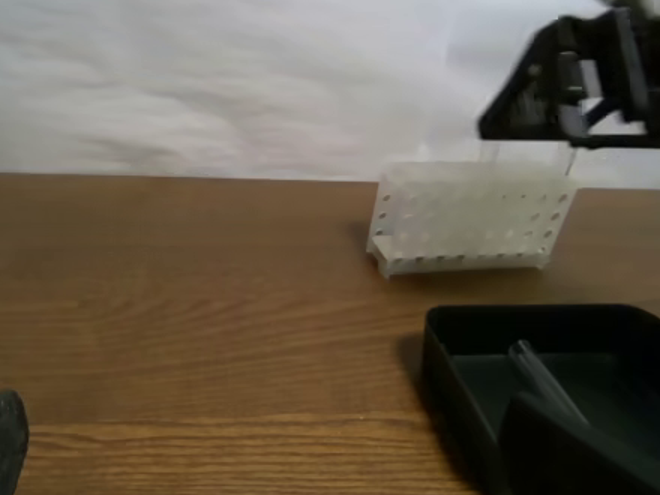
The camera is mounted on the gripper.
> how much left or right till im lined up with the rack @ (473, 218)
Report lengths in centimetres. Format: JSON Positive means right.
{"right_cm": 17.2}
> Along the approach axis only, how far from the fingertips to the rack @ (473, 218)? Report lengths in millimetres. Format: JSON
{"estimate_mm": 345}
